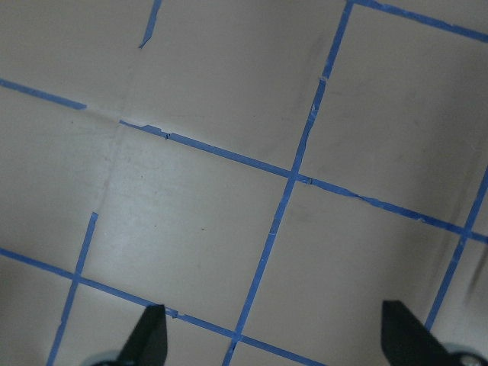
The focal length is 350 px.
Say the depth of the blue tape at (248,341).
The depth is 49.9 centimetres.
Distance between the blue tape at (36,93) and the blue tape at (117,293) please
It's about 30.4 centimetres.
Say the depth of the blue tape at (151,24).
Looks like 47.4 centimetres.
